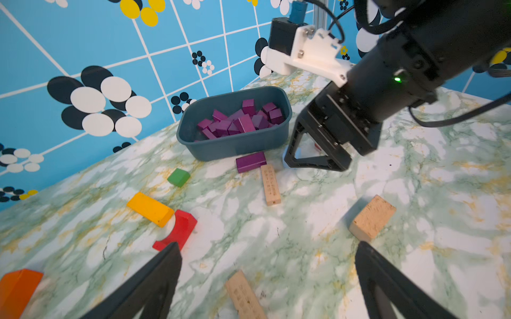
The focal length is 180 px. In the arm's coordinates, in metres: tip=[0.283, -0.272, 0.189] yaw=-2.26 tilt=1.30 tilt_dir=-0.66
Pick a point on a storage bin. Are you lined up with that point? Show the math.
Storage bin: pixel (237, 145)
Where the gripper would land, going straight down: (283, 309)
Gap right in the image: about -0.069 m
Gap up in the image: about 0.236 m
Image right, in the arm's axes = (cos(yaw), sin(yaw)) = (cos(-2.26), sin(-2.26)) = (-0.636, -0.772)
Image up, in the arm's axes = (-sin(yaw), cos(yaw)) = (0.772, -0.636)
Move = gap right * image right + gap up * image up = -0.069 * (-0.636, -0.772) + 0.236 * (0.772, -0.636) = (0.226, -0.097) m
Target = tip + move = (0.283, -0.272) + (0.226, -0.097) = (0.509, -0.369) m
Distance to move = sqrt(0.226^2 + (-0.097)^2) = 0.246 m
Lined up (within 0.02 m)? 0.246 >= 0.02, so no
